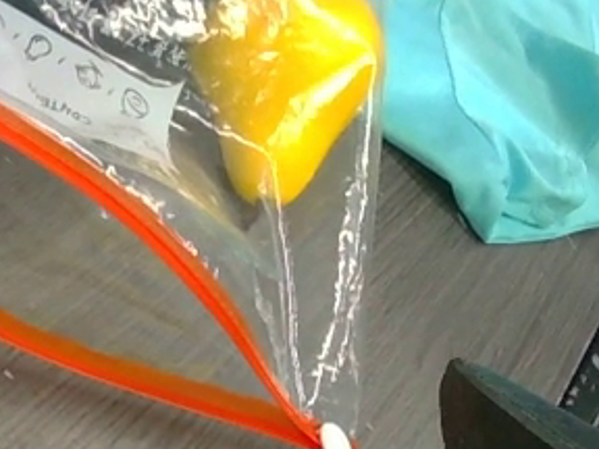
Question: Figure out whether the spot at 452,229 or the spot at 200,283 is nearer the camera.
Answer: the spot at 200,283

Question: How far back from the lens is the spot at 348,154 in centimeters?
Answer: 30.9 cm

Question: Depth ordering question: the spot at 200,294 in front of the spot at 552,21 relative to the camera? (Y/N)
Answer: Y

